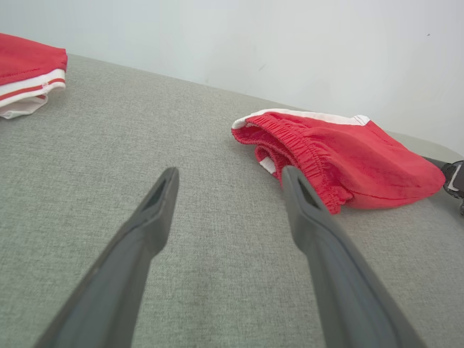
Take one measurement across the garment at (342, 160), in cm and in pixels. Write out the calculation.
Physical size ≈ 17.8 cm
Opposite edges: (263, 110), (409, 203)
Apparent size = √((409 - 263)² + (203 - 110)²) = 173 px
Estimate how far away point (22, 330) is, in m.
0.116
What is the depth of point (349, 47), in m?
0.592
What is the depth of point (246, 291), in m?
0.159
